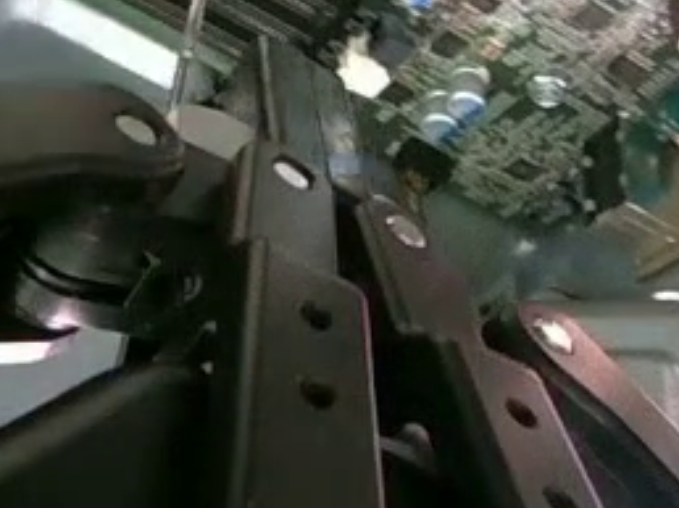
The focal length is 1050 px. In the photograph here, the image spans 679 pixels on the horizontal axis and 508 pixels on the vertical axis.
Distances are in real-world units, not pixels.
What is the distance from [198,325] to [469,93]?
0.14 m

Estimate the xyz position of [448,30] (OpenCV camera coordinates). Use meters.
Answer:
(0.023, -0.049, 0.227)

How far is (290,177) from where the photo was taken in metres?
0.12

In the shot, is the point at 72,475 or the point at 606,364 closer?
the point at 72,475

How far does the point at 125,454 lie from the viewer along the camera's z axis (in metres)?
0.08

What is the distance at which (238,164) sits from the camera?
0.12 meters

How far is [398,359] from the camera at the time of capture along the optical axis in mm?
108

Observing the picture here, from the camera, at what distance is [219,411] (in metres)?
0.08

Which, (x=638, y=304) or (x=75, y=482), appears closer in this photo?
(x=75, y=482)

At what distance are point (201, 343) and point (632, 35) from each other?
15.8 cm

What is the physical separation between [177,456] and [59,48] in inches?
6.53

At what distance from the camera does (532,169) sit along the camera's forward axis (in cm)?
26.1

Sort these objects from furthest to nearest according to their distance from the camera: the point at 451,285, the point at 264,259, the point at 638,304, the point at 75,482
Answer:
the point at 638,304, the point at 451,285, the point at 264,259, the point at 75,482

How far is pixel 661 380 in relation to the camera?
0.21 metres

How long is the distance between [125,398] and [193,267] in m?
0.03

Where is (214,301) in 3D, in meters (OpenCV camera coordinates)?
(-0.012, 0.004, 0.098)

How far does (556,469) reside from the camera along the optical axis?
0.303 ft

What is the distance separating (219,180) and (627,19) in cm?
13.1

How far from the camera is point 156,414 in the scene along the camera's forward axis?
8.3 cm

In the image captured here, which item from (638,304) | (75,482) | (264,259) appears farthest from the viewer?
(638,304)

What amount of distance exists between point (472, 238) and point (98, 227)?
0.569 feet

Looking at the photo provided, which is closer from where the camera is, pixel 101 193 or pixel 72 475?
pixel 72 475

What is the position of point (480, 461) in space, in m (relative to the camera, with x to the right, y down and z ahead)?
(0.011, 0.017, 0.090)
